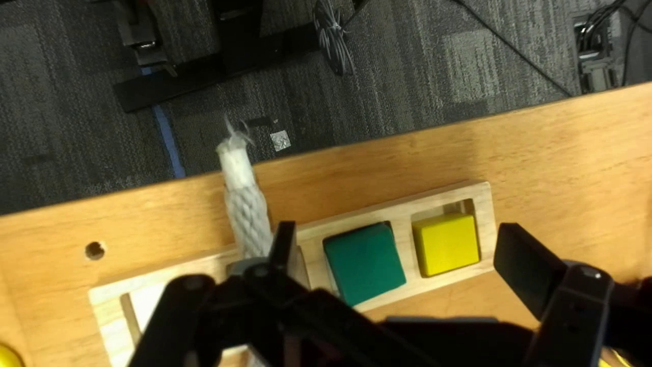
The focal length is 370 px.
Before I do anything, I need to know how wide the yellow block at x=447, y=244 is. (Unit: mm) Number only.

37

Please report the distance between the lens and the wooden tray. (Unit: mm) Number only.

214

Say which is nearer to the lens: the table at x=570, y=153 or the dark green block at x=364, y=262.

dark green block

